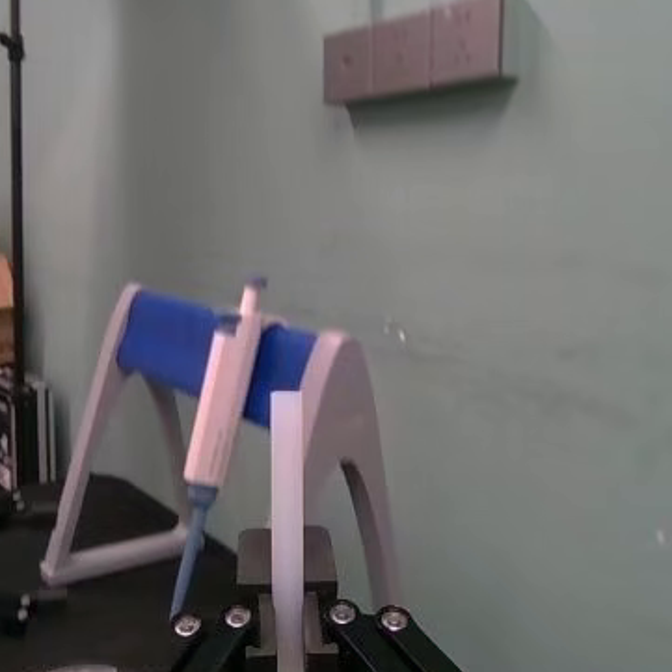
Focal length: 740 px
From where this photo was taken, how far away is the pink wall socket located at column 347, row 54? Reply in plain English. The distance between the lens and the pink wall socket located at column 347, row 54 is 0.90 metres.
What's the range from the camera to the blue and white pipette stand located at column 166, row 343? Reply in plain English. The blue and white pipette stand located at column 166, row 343 lies at roughly 0.62 metres from the camera.
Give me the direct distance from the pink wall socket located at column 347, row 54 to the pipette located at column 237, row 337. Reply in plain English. A straight line from the pink wall socket located at column 347, row 54 to the pipette located at column 237, row 337 would be 0.53 metres long.
